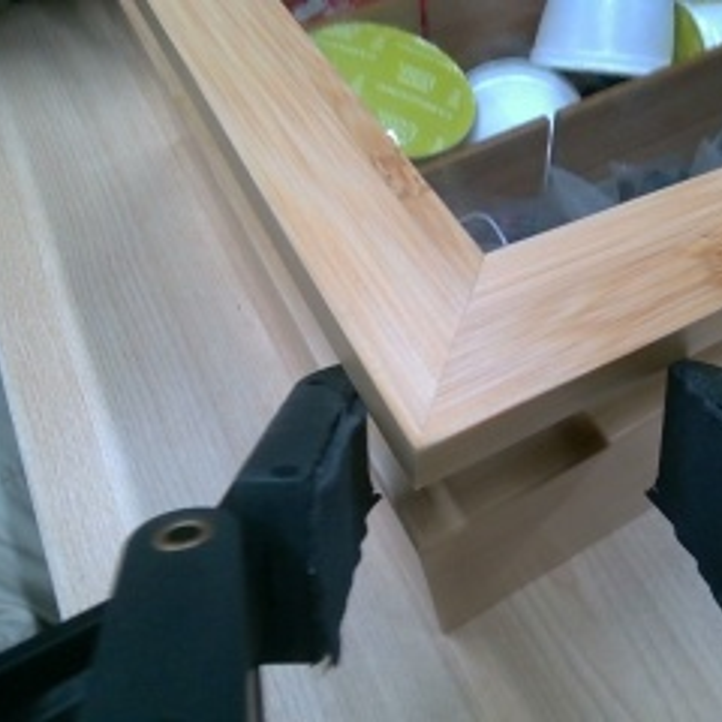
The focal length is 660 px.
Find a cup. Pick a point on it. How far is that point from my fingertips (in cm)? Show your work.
Where the fingertips would meet: at (513, 399), depth ≈ 11.2 cm
Cup: at (603, 37), depth ≈ 19.5 cm
Ahead = object depth − fingertip depth = 19.5 − 11.2 = 8.3 cm
Right of the fingertips ≈ 3.3 cm
Down from the fingertips ≈ -10.4 cm
Total distance = √(ahead² + right² + down²) = √(8.3² + 3.3² + (-10.4)²) = 13.7 cm
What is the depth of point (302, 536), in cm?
6.9
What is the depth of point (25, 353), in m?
0.220
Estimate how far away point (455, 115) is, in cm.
18.1
